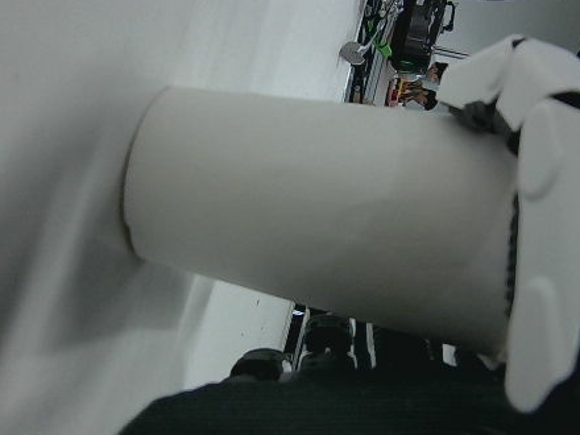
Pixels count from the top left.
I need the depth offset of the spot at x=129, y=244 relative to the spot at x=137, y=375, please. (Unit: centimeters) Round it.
approximately -3 cm
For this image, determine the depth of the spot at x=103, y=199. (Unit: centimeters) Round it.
approximately 16 cm
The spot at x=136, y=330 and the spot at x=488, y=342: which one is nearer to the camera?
the spot at x=488, y=342
